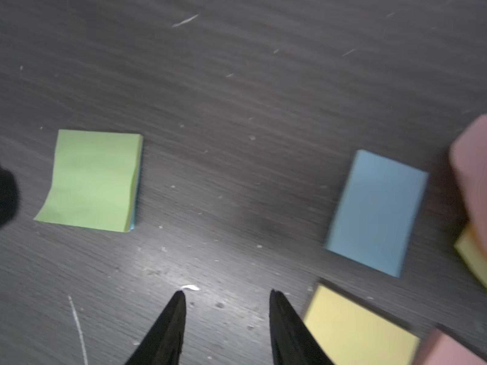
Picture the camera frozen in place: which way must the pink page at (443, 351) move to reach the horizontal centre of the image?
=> left
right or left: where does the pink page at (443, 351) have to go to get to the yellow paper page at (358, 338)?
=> left
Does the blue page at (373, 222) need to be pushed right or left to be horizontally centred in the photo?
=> left
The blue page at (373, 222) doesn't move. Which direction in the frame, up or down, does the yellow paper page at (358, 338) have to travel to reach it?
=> up
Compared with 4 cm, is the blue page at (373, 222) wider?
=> yes
